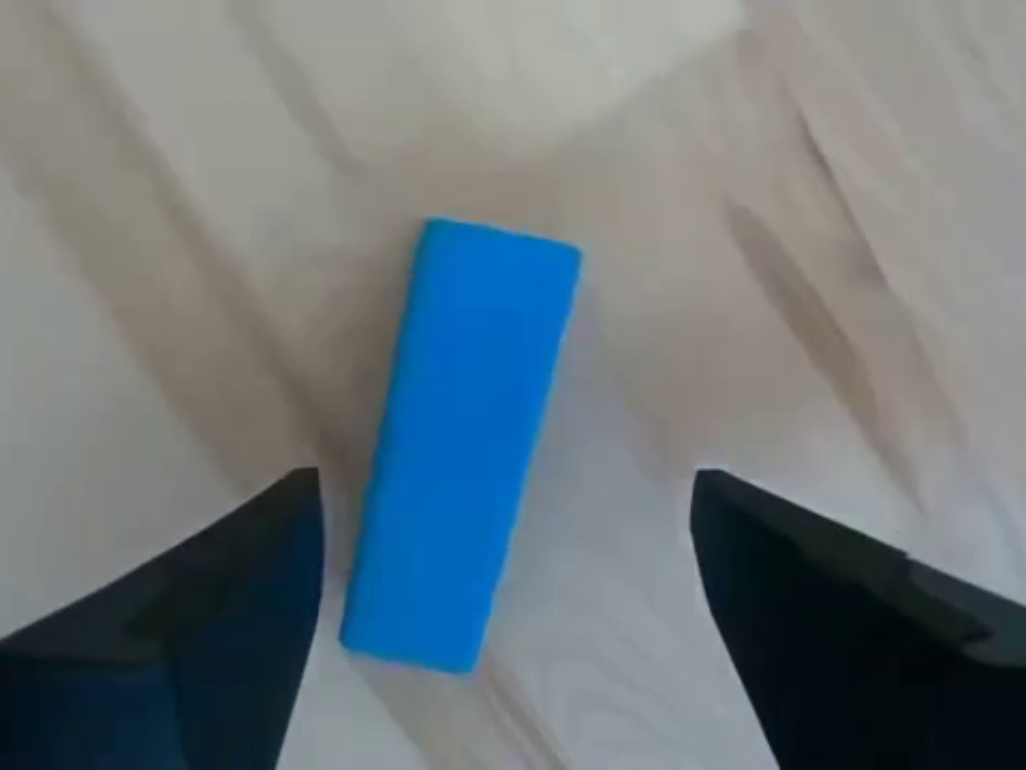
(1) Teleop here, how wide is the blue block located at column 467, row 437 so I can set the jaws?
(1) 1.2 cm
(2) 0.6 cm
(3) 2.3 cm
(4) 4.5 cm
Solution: 3
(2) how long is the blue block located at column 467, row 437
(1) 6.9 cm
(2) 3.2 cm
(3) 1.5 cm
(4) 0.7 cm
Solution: 1
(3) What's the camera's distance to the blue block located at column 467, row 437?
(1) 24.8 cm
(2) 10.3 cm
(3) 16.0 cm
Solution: 2
